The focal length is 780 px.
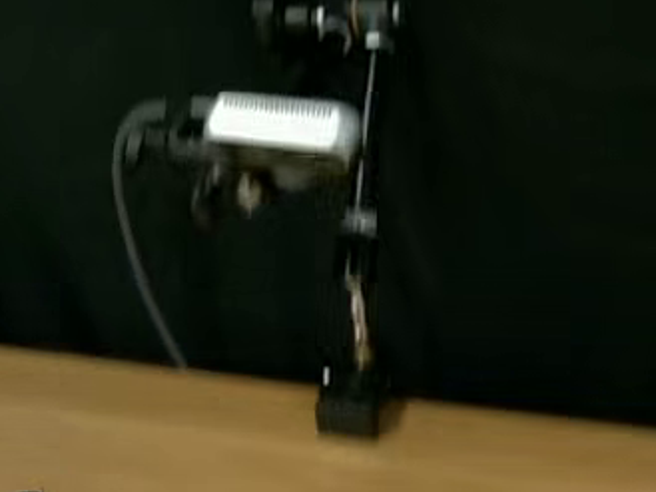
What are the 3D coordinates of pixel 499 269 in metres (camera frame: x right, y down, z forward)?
(0.149, 0.021, 0.661)

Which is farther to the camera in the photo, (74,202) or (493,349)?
(74,202)

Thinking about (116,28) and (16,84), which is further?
(16,84)

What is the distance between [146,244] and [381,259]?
23.7 centimetres

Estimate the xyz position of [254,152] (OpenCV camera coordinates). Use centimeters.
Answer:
(-3.8, -5.0, 41.9)

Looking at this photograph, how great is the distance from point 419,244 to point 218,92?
0.214 m

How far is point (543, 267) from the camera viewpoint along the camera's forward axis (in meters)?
0.644

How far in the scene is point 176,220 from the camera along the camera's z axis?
2.463ft

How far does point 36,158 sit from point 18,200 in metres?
0.060

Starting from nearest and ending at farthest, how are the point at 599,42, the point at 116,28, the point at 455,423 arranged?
the point at 599,42 < the point at 455,423 < the point at 116,28

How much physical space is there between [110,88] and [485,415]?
1.398 feet

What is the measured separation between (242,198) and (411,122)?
194mm

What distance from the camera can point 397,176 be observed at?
2.143 ft

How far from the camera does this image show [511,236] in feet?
2.104

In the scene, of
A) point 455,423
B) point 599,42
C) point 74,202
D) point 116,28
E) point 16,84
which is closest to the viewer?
point 599,42

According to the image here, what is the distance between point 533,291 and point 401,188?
0.478 ft

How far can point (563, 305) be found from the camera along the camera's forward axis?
65.5 cm

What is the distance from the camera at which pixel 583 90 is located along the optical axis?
0.561 m

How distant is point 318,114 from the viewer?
0.405 meters

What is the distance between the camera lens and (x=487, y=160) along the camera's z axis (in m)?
0.616

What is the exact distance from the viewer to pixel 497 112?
595 millimetres

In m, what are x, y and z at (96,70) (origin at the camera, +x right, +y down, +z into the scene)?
(-0.198, -0.152, 0.702)

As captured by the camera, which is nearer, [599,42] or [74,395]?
[599,42]
